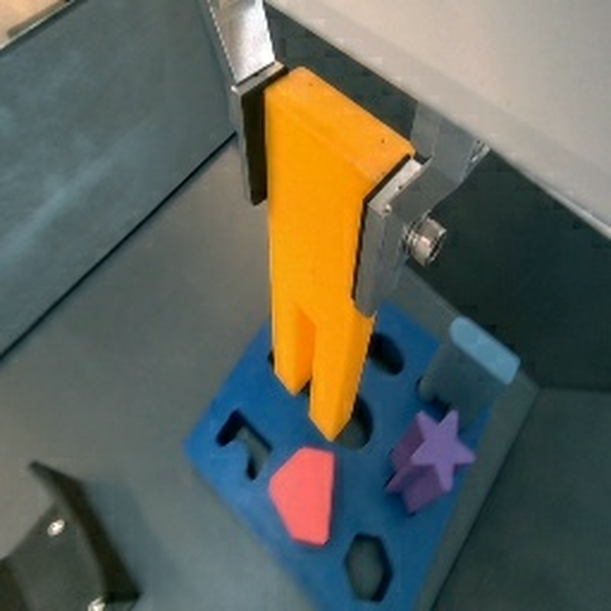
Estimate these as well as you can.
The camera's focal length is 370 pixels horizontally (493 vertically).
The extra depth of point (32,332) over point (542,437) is 0.08 m.
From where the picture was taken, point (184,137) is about 0.55 m away.
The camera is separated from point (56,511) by 0.38 m.
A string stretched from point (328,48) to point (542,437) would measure 0.41 m.
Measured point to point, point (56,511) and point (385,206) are 0.43 m apart.
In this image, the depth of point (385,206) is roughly 0.11 m.
